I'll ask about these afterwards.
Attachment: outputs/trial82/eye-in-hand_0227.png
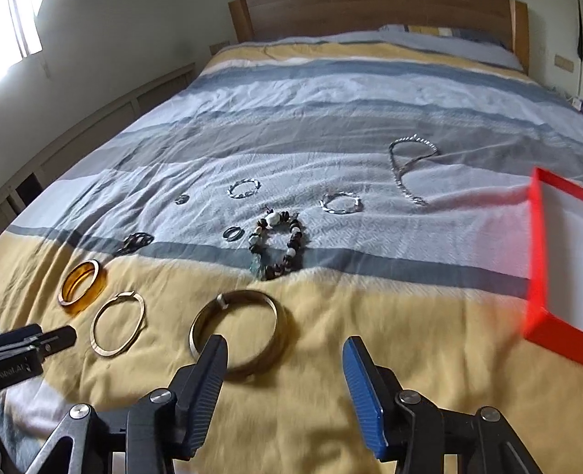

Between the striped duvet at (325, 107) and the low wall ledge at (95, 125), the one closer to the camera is the striped duvet.
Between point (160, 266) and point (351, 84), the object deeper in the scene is point (351, 84).
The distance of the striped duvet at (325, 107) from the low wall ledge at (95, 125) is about 1366 millimetres.
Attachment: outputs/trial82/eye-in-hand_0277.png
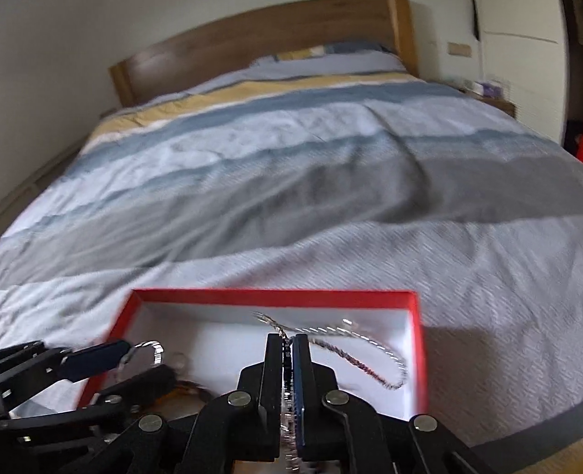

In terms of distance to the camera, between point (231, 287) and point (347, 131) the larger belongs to point (347, 131).
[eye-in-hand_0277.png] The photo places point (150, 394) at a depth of 119 millimetres.
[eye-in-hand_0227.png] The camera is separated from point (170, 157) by 472 millimetres.
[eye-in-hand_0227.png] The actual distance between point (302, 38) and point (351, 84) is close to 900 millimetres.
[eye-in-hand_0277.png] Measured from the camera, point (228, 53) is 1366 millimetres away.
